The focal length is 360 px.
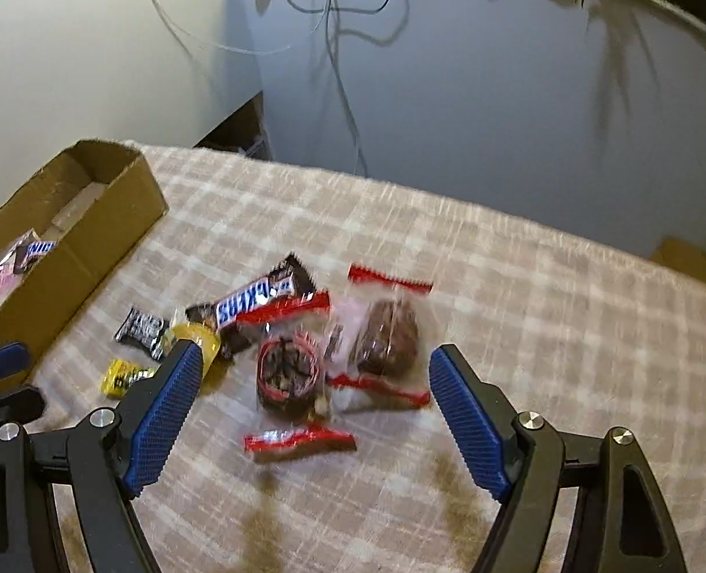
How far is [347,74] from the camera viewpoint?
601mm

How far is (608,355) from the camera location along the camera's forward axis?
0.615 ft

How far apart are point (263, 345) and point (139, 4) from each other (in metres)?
0.56

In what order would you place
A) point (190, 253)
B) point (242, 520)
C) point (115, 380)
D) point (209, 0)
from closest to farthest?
point (242, 520) → point (115, 380) → point (190, 253) → point (209, 0)

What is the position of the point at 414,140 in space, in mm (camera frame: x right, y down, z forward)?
(128, -289, 665)

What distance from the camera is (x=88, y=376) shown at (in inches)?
7.73

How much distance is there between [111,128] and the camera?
1.345 ft

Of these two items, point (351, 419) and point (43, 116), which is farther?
point (43, 116)

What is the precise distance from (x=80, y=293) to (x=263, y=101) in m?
0.68

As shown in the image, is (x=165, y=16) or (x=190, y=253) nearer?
(x=190, y=253)

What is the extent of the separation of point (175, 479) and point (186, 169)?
0.29 metres

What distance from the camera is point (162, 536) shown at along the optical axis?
14.0cm

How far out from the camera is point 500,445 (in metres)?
0.07

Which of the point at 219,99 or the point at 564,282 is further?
the point at 219,99

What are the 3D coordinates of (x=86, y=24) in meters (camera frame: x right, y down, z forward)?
(-0.359, -0.358, 0.283)

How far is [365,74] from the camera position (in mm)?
589

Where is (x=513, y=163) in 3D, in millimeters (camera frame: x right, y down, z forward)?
(313, -226, 604)

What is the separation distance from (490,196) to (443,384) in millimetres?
671

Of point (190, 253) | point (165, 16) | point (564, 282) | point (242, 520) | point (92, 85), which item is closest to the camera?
point (242, 520)

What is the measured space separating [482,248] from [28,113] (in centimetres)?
53.9

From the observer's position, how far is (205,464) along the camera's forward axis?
169 mm

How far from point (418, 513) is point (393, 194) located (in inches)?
9.07

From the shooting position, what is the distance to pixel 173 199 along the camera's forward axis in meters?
0.30
